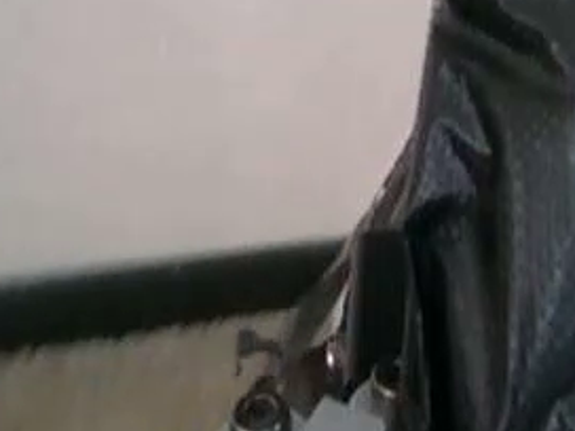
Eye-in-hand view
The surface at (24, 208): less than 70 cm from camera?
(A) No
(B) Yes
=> (B)
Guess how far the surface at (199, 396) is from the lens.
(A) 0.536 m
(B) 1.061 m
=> (A)
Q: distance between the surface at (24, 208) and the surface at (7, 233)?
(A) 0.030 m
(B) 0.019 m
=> (B)
